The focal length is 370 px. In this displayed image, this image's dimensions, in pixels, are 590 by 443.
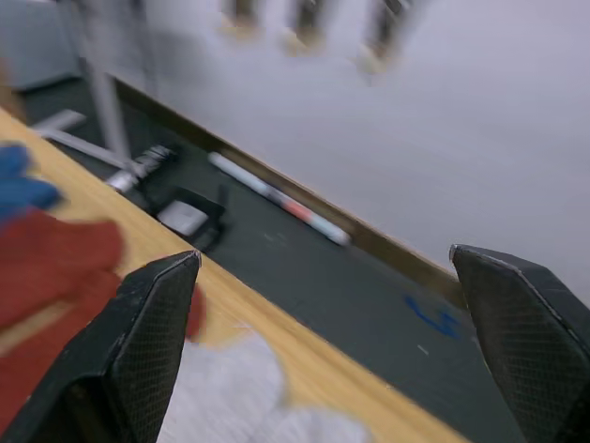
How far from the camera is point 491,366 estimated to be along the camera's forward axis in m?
0.085

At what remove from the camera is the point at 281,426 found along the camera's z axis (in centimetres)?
23.9

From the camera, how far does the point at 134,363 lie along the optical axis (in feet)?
0.210

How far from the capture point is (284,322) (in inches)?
11.91

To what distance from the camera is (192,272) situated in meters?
0.100

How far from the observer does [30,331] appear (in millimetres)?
260

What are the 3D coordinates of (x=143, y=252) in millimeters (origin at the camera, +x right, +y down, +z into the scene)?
(-135, 27, 326)

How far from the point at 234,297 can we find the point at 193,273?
0.217m

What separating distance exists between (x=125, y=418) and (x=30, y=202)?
349 mm

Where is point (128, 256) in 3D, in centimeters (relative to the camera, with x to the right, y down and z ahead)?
(-14.6, 3.1, 31.9)

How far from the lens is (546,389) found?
0.066m

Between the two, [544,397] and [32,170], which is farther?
[32,170]

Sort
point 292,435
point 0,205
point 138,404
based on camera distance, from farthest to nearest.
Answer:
point 0,205
point 292,435
point 138,404

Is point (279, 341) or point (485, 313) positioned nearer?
point (485, 313)

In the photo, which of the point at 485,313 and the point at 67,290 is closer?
the point at 485,313

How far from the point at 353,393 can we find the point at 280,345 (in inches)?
2.50

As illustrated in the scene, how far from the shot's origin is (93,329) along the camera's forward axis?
64mm

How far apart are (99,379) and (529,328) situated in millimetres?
77

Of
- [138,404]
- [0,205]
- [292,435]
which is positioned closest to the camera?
[138,404]

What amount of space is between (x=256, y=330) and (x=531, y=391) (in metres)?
0.242

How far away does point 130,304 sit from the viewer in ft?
0.227

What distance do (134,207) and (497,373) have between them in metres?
0.351

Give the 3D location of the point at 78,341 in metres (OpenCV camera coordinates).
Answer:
(-0.037, 0.020, 0.062)
